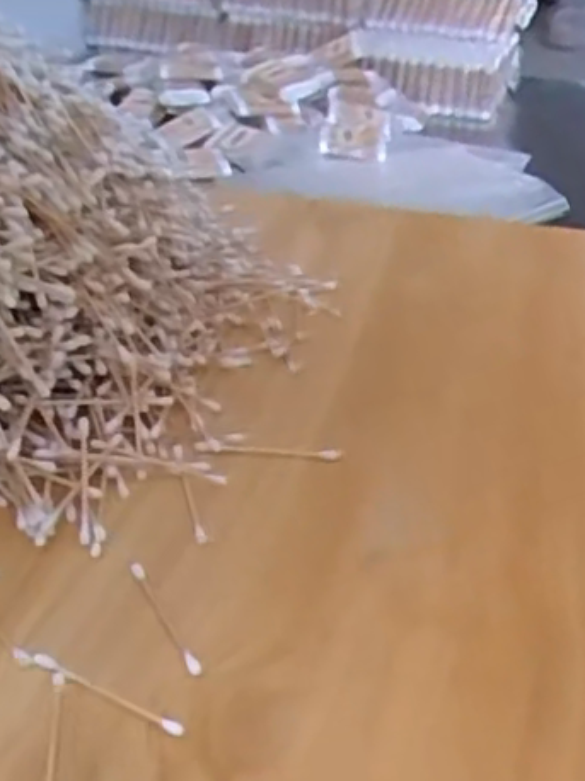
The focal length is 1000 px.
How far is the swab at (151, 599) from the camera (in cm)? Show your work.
Edges: (131, 562), (199, 675)
Real span ≈ 5.5 cm
Span in pixels = √((199 − 131)² + (675 − 562)²) = 132 px
Depth = focal length × real span / span in pixels = 1000 × 5.5 / 132 = 41.7 cm
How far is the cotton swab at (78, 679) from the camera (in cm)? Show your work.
Edges: (12, 650), (181, 736)
Real span ≈ 7.1 cm
Span in pixels = √((181 − 12)² + (736 − 650)²) = 190 px
Depth = focal length × real span / span in pixels = 1000 × 7.1 / 190 = 37.4 cm
